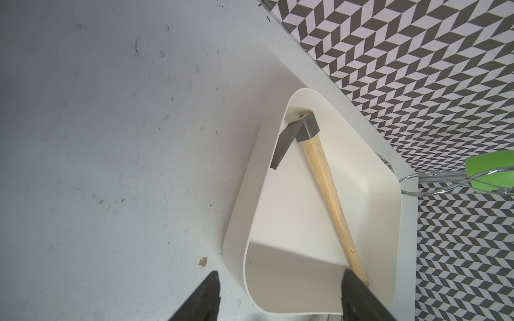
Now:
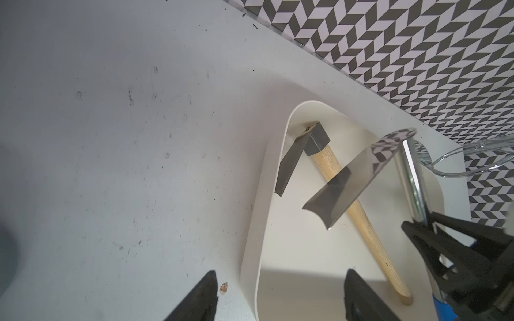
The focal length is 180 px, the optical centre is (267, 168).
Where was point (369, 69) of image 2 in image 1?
[359, 89]
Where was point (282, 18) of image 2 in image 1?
[293, 20]
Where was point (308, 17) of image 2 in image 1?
[317, 26]
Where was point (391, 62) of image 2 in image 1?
[377, 88]
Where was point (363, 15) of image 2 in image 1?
[363, 39]
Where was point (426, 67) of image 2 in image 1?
[403, 99]
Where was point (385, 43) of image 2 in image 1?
[376, 70]
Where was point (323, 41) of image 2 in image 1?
[325, 52]
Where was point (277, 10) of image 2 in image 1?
[290, 11]
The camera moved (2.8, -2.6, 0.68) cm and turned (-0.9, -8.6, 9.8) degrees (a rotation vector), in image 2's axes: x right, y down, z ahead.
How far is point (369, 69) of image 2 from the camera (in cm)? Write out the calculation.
Same point in image 1: (359, 89)
Lens distortion: small, but non-square pixels can throw off triangulation
Depth by eye: about 40.7 cm
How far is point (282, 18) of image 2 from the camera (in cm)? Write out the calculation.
Same point in image 1: (293, 20)
Lens distortion: small, but non-square pixels can throw off triangulation
Depth by eye: about 32.3 cm
